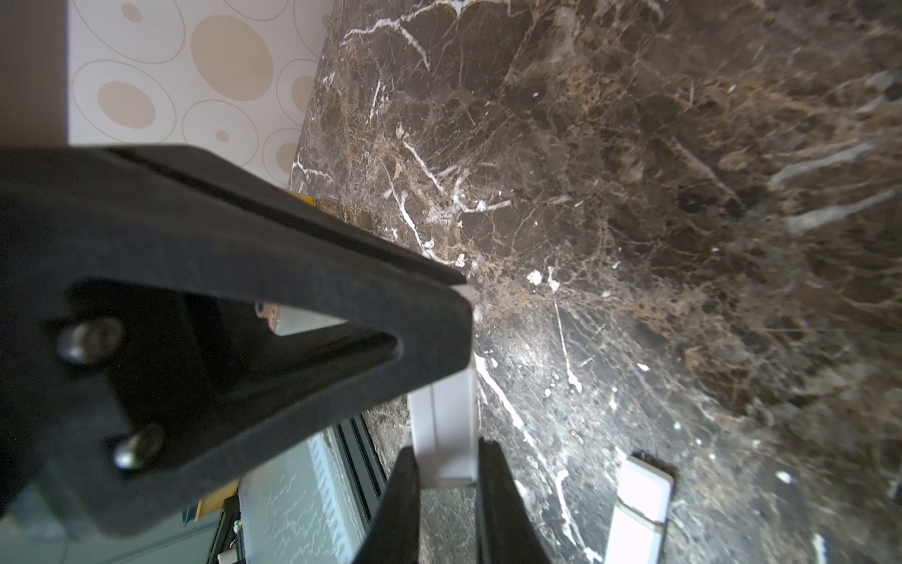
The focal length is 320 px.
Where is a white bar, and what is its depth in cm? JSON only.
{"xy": [447, 424], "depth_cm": 8.5}
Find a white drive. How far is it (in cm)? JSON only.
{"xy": [640, 508], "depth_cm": 13.3}
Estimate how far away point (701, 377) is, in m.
0.13
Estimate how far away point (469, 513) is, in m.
0.21
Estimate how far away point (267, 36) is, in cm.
48.8
